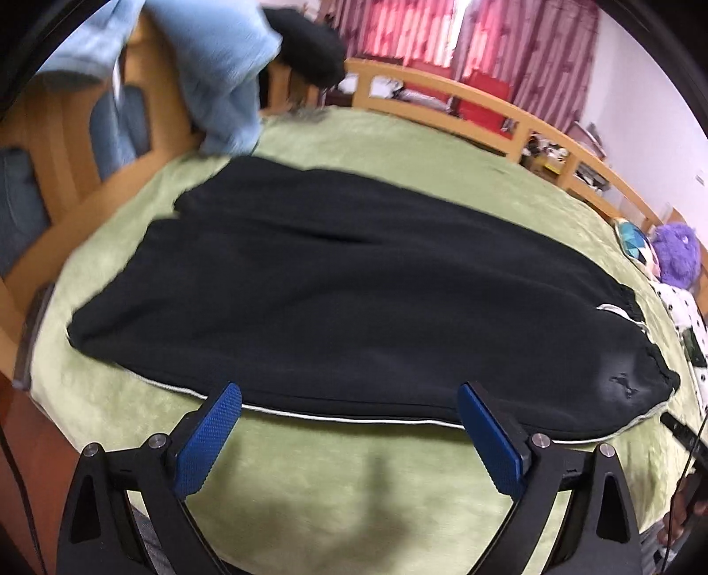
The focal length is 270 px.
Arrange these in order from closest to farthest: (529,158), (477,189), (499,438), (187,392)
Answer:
1. (499,438)
2. (187,392)
3. (477,189)
4. (529,158)

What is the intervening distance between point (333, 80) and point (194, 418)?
0.903 meters

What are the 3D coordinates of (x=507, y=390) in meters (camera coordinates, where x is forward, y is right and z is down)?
(0.208, 0.140, 0.075)

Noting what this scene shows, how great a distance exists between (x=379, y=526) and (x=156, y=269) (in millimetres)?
300

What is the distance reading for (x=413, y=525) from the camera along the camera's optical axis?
0.140 m

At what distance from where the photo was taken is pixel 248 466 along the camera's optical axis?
0.150 meters

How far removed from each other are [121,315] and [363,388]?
0.224m

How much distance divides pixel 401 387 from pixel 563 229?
0.716 m

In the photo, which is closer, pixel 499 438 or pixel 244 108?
pixel 499 438

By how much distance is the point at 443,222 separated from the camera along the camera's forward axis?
1.286 ft

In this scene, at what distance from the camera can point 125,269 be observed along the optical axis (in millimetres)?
221

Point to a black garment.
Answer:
(310, 49)

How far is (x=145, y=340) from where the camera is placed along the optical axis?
17.9 cm

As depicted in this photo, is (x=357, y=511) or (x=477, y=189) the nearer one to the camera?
(x=357, y=511)

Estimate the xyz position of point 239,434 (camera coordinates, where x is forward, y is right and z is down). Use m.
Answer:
(0.164, -0.078, 0.089)

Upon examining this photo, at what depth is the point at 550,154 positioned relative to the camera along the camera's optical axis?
1223 millimetres

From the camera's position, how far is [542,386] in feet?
0.697

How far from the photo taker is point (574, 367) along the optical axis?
23.0 cm
